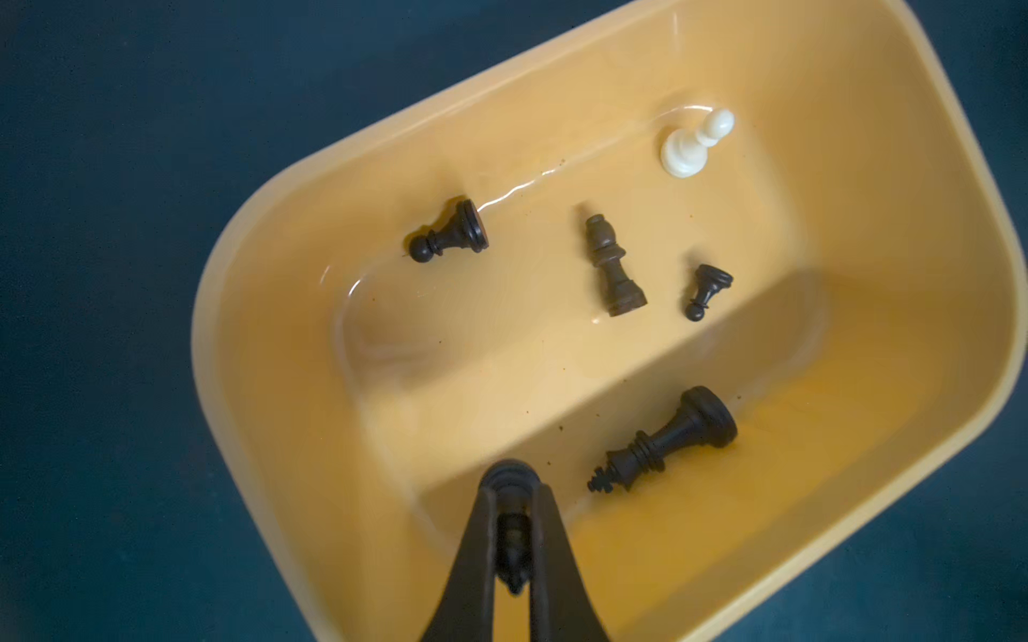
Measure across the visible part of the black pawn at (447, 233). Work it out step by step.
True span ≈ 3.2 cm
Edge pixels: (409, 247), (481, 222)
Apparent span = √((481 − 409)² + (247 − 222)²) = 76 px
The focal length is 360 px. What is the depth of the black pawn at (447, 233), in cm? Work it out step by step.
Depth = focal length × true span ÷ apparent span = 360 × 3.2 ÷ 76 = 15.2 cm
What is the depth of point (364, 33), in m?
0.157
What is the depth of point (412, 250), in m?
0.150
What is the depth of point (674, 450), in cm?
15.3
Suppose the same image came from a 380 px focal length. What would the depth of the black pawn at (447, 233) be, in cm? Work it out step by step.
Depth = focal length × true span ÷ apparent span = 380 × 3.2 ÷ 76 = 16.0 cm
